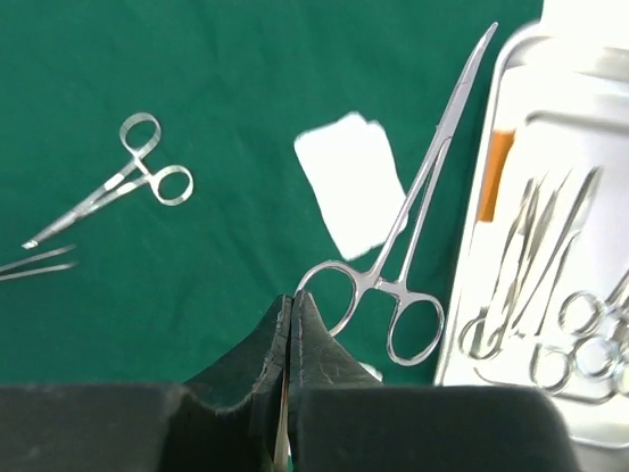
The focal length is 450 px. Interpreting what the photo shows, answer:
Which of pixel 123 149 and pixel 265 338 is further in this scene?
pixel 123 149

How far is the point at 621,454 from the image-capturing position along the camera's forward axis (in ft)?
0.90

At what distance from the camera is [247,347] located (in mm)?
97

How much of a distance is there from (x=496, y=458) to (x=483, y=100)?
0.29m

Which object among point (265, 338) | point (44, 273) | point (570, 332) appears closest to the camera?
point (265, 338)

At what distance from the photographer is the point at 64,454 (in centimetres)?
3.1

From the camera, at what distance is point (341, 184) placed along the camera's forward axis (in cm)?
28.5

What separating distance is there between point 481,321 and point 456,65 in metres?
0.16

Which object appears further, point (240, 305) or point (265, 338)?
point (240, 305)

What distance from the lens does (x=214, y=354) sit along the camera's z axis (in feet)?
0.97

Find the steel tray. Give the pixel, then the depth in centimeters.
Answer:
(581, 140), 27.7 centimeters

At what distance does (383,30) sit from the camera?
28.8cm

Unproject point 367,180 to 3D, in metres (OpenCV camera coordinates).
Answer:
(0.033, -0.035, 0.283)

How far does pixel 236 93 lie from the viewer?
0.30 m

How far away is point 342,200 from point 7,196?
23.3cm

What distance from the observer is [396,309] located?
11.24 inches

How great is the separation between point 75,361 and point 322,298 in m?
0.17

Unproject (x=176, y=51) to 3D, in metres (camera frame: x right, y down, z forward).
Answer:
(-0.092, -0.123, 0.300)
